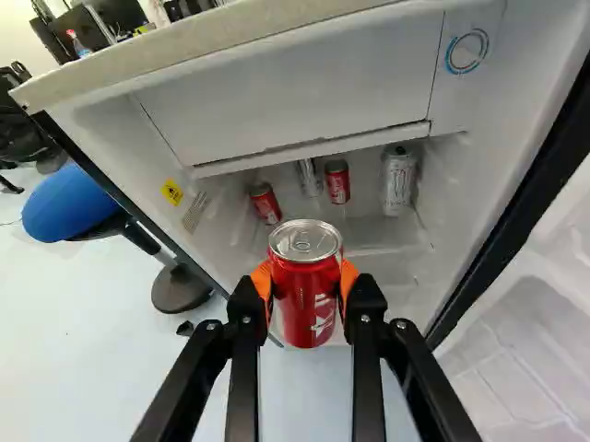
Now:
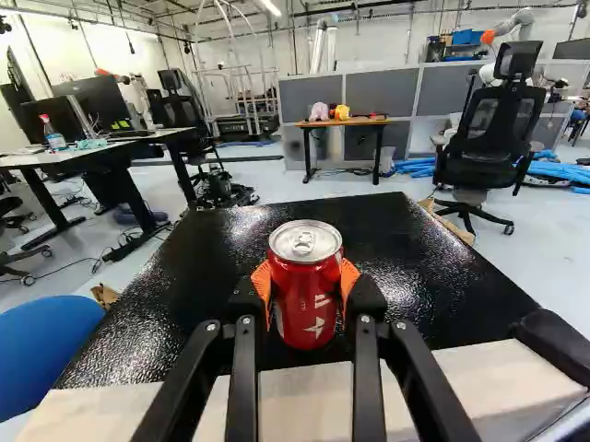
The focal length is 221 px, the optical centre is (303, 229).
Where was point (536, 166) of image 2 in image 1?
out of view
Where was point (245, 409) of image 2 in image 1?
on the gripper
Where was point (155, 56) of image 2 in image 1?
out of view
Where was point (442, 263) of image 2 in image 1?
out of view
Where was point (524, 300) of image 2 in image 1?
out of view
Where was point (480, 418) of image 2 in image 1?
out of view
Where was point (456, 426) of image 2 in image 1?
on the gripper
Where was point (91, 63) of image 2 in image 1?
out of view
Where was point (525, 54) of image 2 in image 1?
out of view
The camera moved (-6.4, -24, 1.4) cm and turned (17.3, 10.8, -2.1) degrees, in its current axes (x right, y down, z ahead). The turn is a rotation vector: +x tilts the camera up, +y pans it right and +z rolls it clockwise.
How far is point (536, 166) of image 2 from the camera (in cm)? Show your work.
Match in image 1: out of view, so can't triangulate
Estimated depth ≈ 234.9 cm
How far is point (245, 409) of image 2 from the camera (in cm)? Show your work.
Match in image 1: it moves with the camera, so can't triangulate
Estimated depth ≈ 8.5 cm
